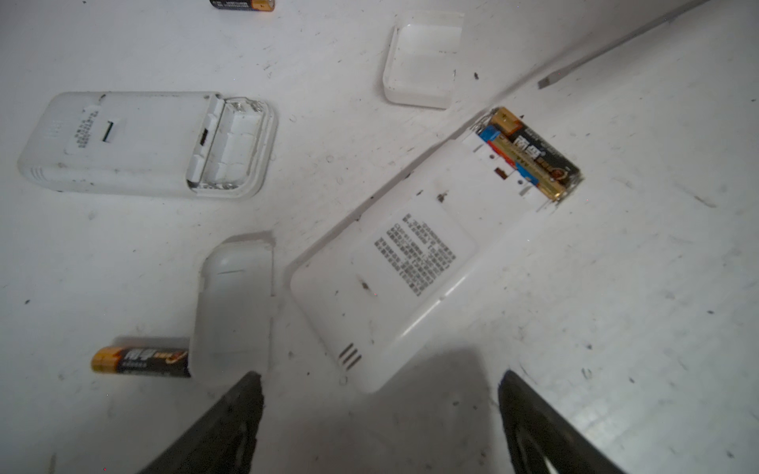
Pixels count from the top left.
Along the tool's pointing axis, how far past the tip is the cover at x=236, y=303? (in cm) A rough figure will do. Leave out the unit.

3

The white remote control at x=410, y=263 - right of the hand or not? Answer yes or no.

yes

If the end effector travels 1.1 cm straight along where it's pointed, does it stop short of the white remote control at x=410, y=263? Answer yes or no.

yes

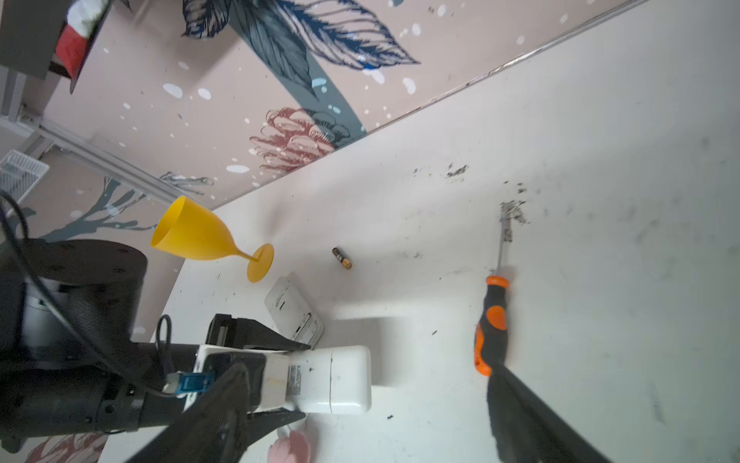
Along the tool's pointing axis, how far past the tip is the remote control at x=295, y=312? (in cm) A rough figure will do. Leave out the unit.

22

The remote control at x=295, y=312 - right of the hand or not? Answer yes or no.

no

